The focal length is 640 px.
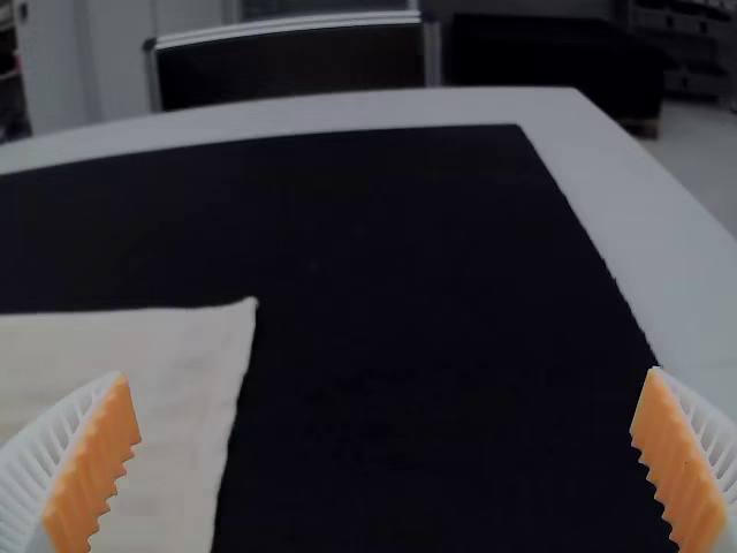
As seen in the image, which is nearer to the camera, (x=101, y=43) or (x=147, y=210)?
(x=147, y=210)

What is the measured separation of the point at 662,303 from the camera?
460 millimetres

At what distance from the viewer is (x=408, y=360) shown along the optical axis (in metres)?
0.437

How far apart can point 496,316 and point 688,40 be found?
3.841m

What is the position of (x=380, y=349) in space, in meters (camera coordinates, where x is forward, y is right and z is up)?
(0.452, 0.003, -0.043)

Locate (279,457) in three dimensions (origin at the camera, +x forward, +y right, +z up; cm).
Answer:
(36.6, -5.8, -10.1)

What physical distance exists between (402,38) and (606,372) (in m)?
1.229

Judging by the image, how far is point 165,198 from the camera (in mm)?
757

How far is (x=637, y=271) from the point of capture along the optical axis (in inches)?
19.88

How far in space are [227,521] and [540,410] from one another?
199 millimetres

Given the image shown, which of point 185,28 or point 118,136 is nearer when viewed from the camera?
point 118,136

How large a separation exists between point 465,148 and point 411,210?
19.1 cm

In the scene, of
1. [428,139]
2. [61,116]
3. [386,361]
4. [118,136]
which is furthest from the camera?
[61,116]

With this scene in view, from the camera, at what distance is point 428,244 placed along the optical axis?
576 mm

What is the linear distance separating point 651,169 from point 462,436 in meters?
0.486

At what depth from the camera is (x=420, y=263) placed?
1.804 feet

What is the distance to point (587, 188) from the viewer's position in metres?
0.657

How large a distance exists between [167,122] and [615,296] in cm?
92.4

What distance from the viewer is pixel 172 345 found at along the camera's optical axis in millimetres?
478

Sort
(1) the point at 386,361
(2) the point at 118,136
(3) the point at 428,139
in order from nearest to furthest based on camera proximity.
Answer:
(1) the point at 386,361
(3) the point at 428,139
(2) the point at 118,136

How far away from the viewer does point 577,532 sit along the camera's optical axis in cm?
29.3

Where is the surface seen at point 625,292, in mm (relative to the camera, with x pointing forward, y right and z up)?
(480, 201, -3)

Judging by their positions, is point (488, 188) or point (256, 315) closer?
point (256, 315)
